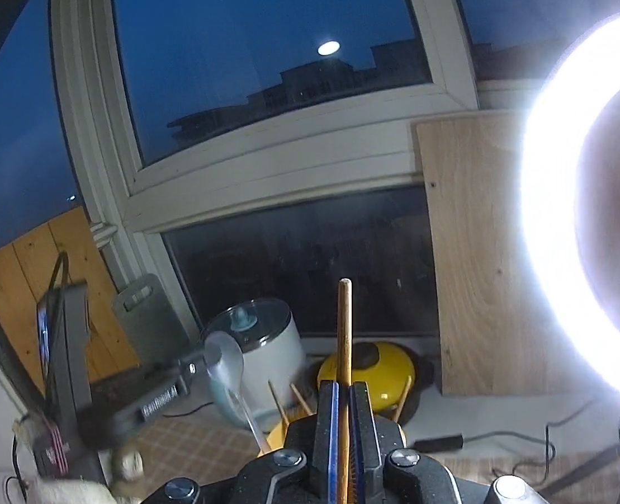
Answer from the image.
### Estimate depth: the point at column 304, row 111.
48.7 cm, roughly.

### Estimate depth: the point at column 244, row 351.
50.4 cm, roughly.

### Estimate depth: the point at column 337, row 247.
62.0 cm, roughly.

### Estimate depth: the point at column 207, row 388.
66.4 cm, roughly.

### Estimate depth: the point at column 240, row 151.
54.9 cm, roughly.

